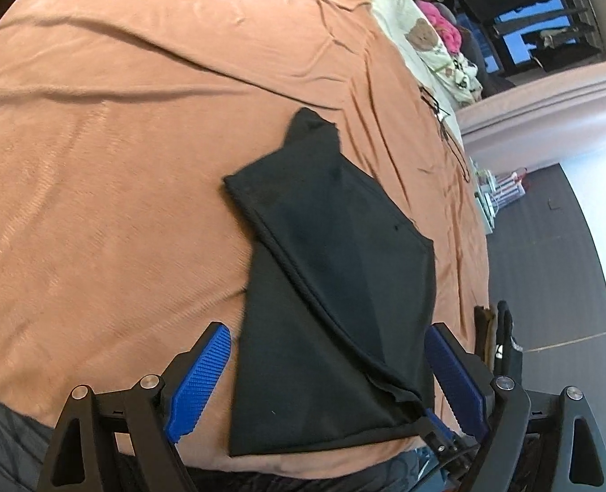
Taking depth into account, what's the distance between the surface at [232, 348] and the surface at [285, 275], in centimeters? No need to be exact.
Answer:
About 6 centimeters
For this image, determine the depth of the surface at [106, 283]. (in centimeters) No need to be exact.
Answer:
About 11 centimeters
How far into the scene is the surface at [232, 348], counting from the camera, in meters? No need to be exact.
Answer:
About 0.16 meters
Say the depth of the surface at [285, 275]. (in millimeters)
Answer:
About 195 millimeters
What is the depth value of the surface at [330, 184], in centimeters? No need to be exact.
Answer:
About 25 centimeters
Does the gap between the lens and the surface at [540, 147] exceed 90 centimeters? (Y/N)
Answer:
Y
